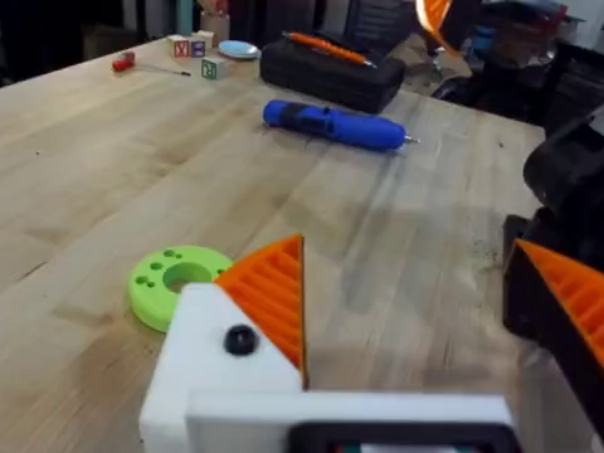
Q: Estimate, in the real 3D scene, the distance from the bright-blue screwdriver @ 332,123 to the black case @ 329,72. Answer in m. Reply in plain English.
A: Around 0.167m, point to point.
Q: Work out how much farther the black case @ 329,72 lies from the camera than the spot at pixel 78,154 does. Answer in m. Reply in plain English.
A: By about 0.241m.
Q: What's farther from the viewpoint: the bright-blue screwdriver @ 332,123 or the spot at pixel 520,410? Reply in plain English.
A: The bright-blue screwdriver @ 332,123 lies farther out.
Q: Camera distance of the spot at pixel 337,357? Answer in m. Reply in plain English.
A: About 0.355m.
Q: Estimate the distance that separates the spot at pixel 115,373 and the spot at pixel 520,410. Answer in m. Reply in plain English.
A: My estimate is 0.296m.
